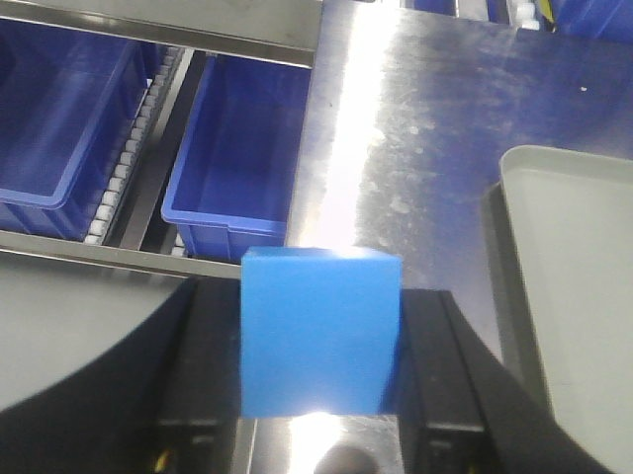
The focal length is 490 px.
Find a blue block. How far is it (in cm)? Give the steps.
Pixel: (321, 308)
Endpoints: (321, 249), (321, 410)
Apparent size = 410 - 249 = 161 px
Physical size ≈ 3.3 cm
Distance = focal length · physical size / apparent size = 490 · 3.3 / 161 = 10.0 cm
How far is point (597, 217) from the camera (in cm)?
34.7
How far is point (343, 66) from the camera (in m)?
0.447
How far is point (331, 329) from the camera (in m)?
0.100
